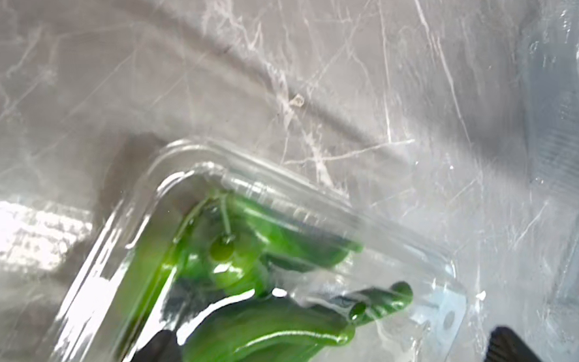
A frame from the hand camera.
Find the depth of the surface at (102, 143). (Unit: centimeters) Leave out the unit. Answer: 17.8
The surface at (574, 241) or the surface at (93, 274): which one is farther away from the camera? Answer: surface at (574, 241)
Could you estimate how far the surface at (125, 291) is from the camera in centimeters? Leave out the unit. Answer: 20.4
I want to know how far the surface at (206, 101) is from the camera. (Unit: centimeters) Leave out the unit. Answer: 19.1
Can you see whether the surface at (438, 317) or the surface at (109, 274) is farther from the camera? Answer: surface at (438, 317)
